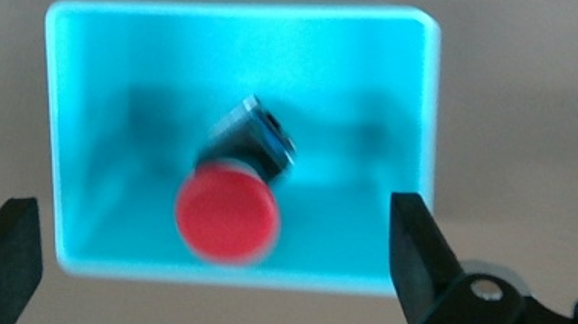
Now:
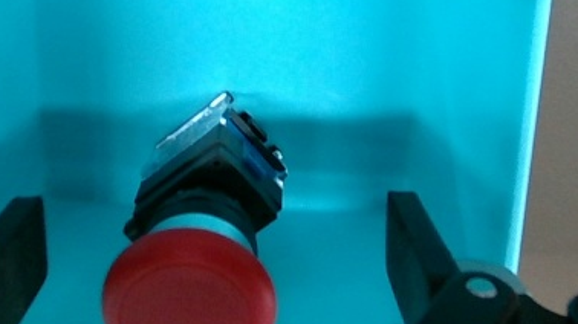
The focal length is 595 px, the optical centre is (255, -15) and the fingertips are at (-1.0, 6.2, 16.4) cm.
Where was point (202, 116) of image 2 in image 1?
[238, 111]
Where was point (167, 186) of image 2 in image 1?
[215, 153]
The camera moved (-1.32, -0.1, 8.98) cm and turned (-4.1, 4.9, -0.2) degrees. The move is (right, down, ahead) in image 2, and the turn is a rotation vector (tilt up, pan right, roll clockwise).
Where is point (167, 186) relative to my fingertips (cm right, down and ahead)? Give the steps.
Same point in image 1: (215, 153)
Lens distortion: small
With the camera's turn undone = (215, 153) rotated by (4.1, -4.9, 0.2) degrees = (164, 109)
Disparity in y = 109 − 186 = -77 px
Pixels from centre = 109 − (-15) = 124 px
Depth = (focal length × move down − pixels from centre × move ahead) / disparity = (595 × (-0.1) − 124 × 8.98) / (-77) = (-59.5 − 1113.52) / (-77) = -1173.02 / (-77) = 15.2 cm
Right of the camera = (x − centre x) × depth / focal length = (167 − 255) × 15.2 / 595 = -2.2 cm
Down from the camera = (y − centre y) × depth / focal length = (186 − (-15)) × 15.2 / 595 = 5.1 cm
From the fingertips = (right, down, depth) − fingertips = (-2.2, 5.1, 15.2) − (-1.0, 6.2, 16.4) = (-1.2, -1.1, -1.2) cm
Would closing now pinch that exact spot? maybe
